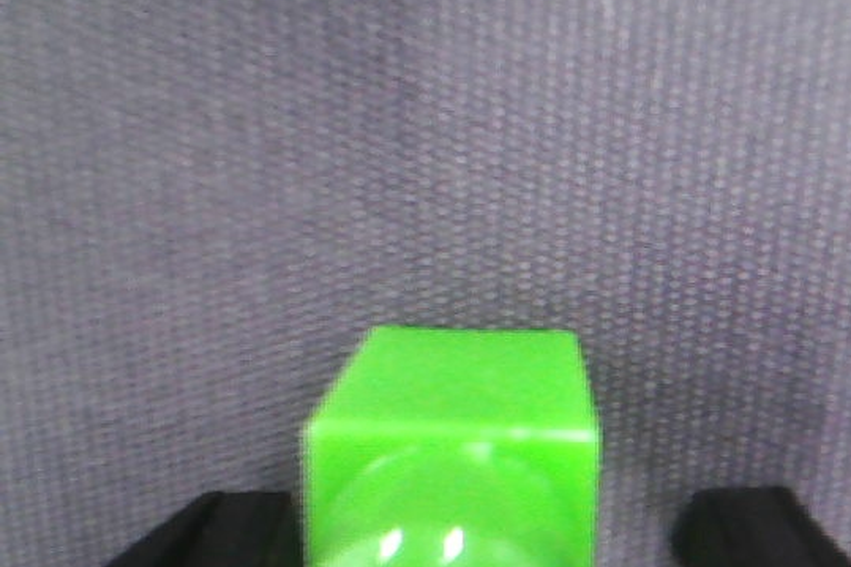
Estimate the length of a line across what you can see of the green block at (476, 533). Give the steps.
Real size ≈ 3.2 cm
Endpoints: (304, 522), (594, 541)
Size in the image = sqrt((594 - 304)^2 + (541 - 522)^2) = 291 px
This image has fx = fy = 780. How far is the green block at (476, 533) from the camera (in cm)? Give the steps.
Distance from the camera = focal length * real size / size in the image = 780 * 3.2 / 291 = 8.6 cm
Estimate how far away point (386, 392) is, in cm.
9.1
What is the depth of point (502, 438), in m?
0.084
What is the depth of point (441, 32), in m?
0.103
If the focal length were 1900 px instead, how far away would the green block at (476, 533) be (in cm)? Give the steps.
Distance from the camera = focal length * real size / size in the image = 1900 * 3.2 / 291 = 20.9 cm
